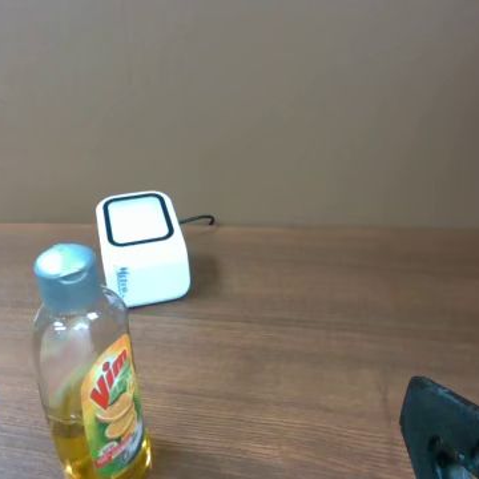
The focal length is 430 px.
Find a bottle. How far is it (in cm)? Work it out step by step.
Position in the image: (81, 333)
Edges: (37, 372), (131, 355)
Span in the image = sqrt((131 - 37)**2 + (372 - 355)**2) = 96 px
Real span ~ 5.2 cm
Distance = focal length * real span / span in the image = 430 * 5.2 / 96 = 23.3 cm
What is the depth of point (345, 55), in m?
0.512
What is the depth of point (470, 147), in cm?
53.1
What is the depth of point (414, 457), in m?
0.089
